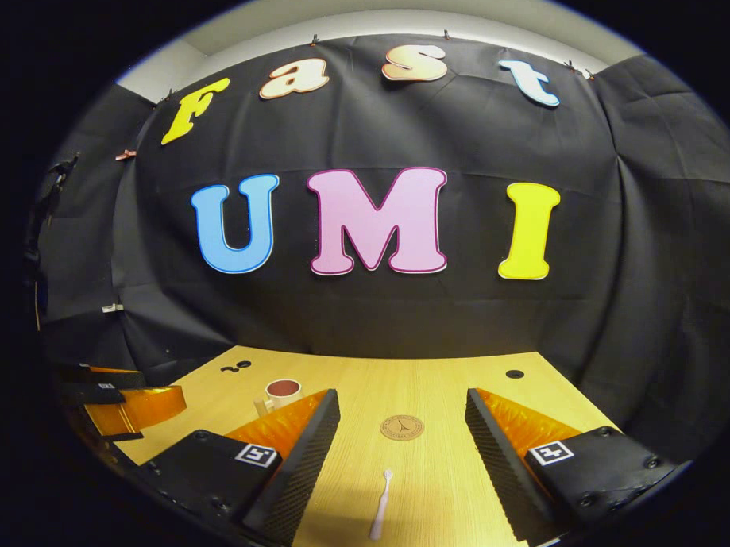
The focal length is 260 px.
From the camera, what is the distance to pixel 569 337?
572 mm

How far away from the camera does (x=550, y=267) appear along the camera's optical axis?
1.887 ft

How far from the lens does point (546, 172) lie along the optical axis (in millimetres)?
522

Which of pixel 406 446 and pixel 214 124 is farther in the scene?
pixel 214 124

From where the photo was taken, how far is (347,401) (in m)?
0.517

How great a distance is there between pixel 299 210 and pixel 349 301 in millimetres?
312

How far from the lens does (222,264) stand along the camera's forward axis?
0.715 metres

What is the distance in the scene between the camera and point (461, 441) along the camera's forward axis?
0.341m

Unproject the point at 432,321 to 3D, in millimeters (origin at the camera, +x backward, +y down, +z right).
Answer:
(-682, 153, 186)

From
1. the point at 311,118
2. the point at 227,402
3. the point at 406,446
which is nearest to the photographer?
the point at 406,446

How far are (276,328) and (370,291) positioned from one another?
347 millimetres

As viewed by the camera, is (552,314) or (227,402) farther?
(552,314)

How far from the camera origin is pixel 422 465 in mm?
295

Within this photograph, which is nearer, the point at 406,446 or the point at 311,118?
the point at 406,446

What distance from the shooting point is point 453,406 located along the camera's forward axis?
1.502ft

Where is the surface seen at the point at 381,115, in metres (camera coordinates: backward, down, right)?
(-0.572, -0.490, 0.031)

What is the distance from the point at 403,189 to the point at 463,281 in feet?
1.023

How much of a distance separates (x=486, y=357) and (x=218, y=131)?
118.3cm

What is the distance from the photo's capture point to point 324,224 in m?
0.649

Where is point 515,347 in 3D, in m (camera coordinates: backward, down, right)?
(-0.659, 0.258, 0.457)

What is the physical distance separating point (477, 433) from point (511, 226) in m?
0.627

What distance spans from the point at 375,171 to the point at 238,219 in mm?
417

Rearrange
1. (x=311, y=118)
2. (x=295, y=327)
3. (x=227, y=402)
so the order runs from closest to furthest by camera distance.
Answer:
1. (x=227, y=402)
2. (x=311, y=118)
3. (x=295, y=327)
